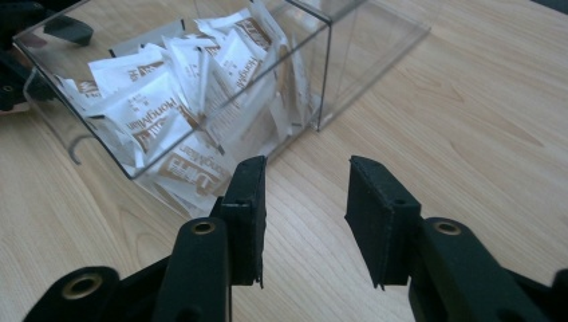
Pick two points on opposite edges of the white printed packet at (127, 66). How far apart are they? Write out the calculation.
True span ≈ 5.1 cm
Opposite edges: (95, 81), (160, 51)
Apparent span = √((160 − 95)² + (81 − 51)²) = 72 px
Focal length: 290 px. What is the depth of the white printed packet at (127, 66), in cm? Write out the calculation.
Distance from the camera = focal length × true span / apparent span = 290 × 5.1 / 72 = 20.5 cm
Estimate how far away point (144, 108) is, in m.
0.189
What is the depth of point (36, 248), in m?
0.218
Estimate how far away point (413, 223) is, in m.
0.073
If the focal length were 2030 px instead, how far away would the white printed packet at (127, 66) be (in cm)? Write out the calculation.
Distance from the camera = focal length × true span / apparent span = 2030 × 5.1 / 72 = 143.8 cm
